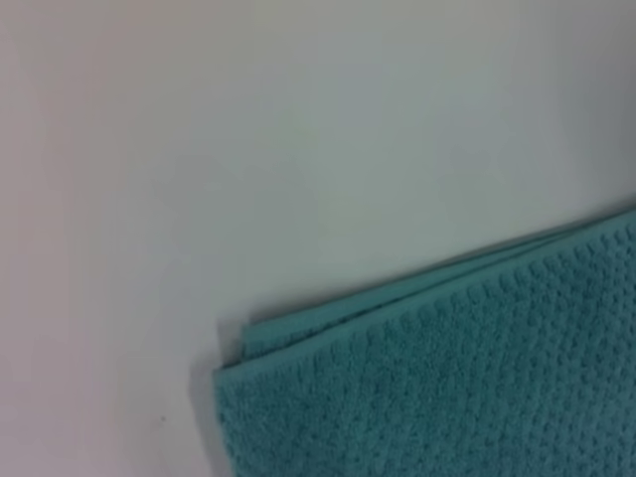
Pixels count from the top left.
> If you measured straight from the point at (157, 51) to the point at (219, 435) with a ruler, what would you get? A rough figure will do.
About 5 inches, straight-line.
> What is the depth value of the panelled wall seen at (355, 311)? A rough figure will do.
I don't see the panelled wall anywhere in the frame.
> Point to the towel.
(437, 389)
